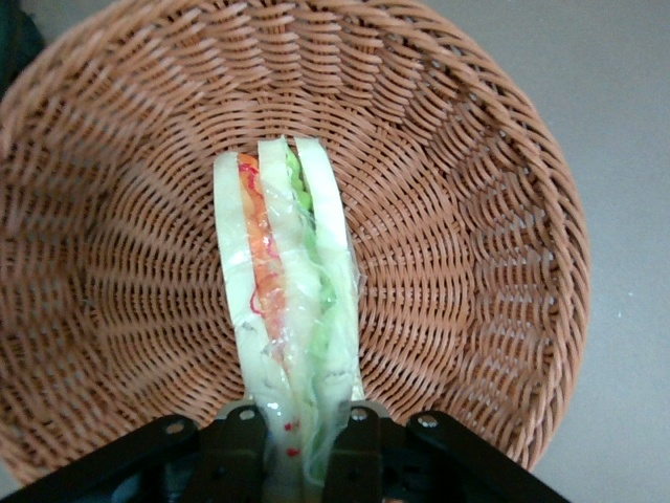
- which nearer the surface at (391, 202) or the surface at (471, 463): the surface at (471, 463)
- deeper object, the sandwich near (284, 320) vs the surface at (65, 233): the surface at (65, 233)
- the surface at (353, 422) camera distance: 12 centimeters
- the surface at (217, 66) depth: 20 centimeters
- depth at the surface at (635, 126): 24 centimeters
